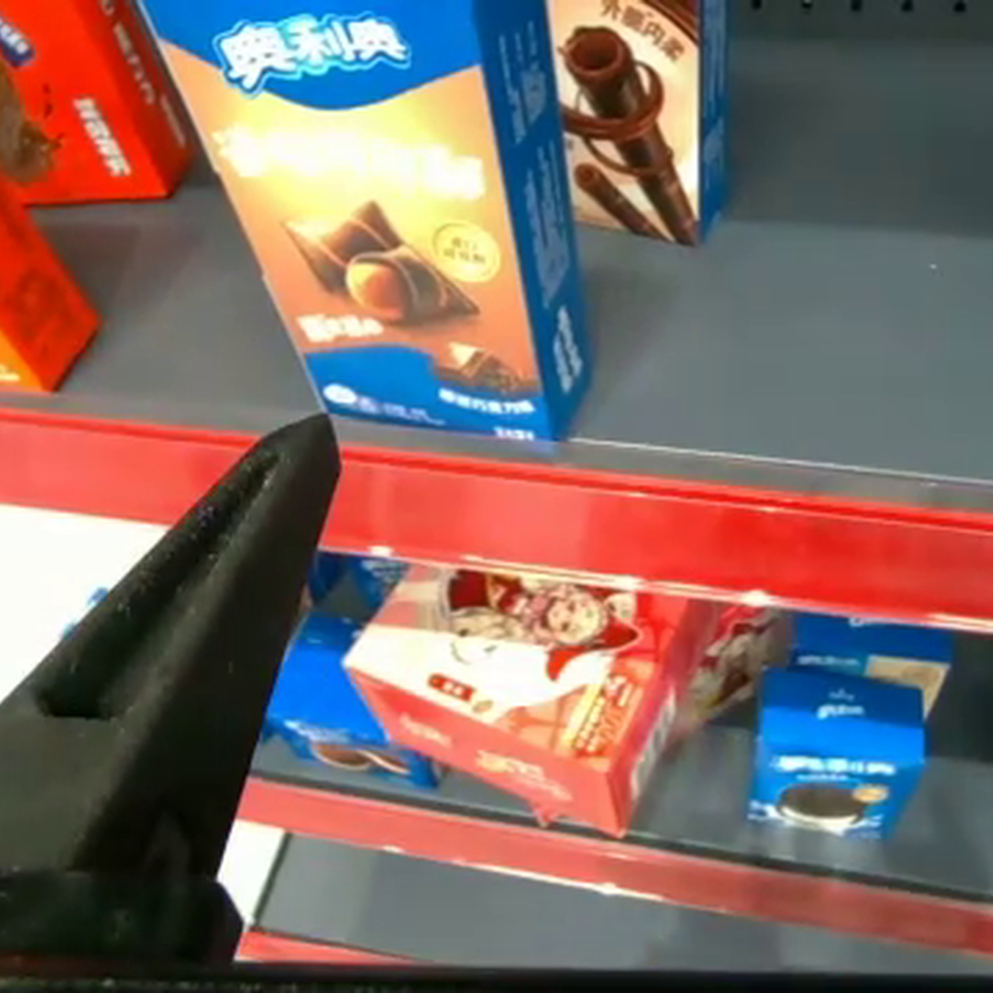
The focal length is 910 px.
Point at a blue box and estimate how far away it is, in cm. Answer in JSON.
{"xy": [839, 735], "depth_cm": 52.0}
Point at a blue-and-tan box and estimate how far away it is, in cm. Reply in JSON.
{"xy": [373, 106], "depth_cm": 20.5}
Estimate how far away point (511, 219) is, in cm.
22.0
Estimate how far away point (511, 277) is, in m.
0.23
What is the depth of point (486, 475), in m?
0.29
